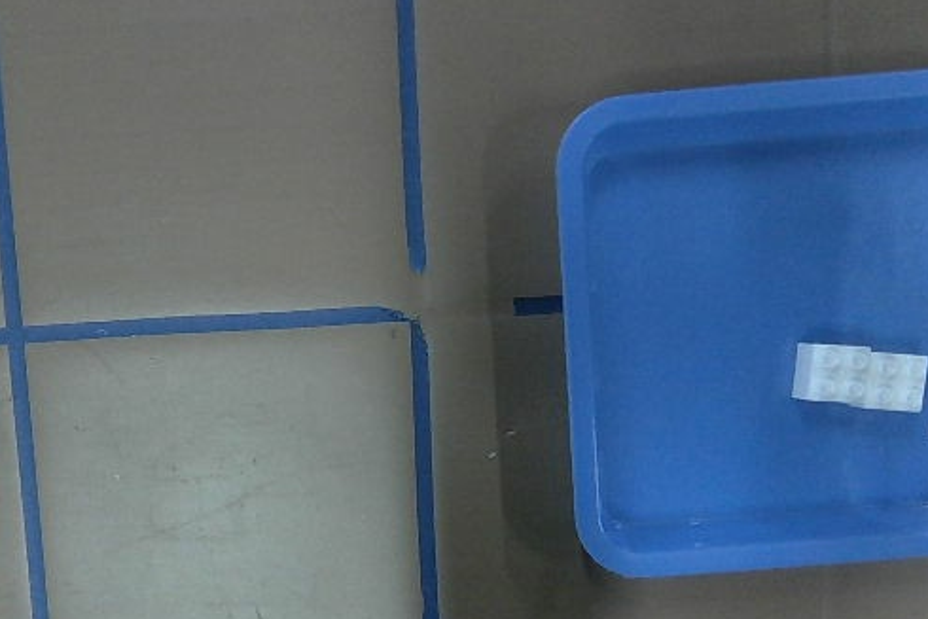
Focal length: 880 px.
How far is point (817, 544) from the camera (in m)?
0.50
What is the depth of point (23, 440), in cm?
53.2
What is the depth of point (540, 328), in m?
0.52
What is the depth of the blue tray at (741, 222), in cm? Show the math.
Physical size: about 26.6 cm
Opposite edges: (745, 86), (770, 566)
Size in pixels = sqrt((770 - 745)^2 + (566 - 86)^2) = 481 px
Depth = focal length * physical size / size in pixels = 880 * 26.6 / 481 = 48.7 cm
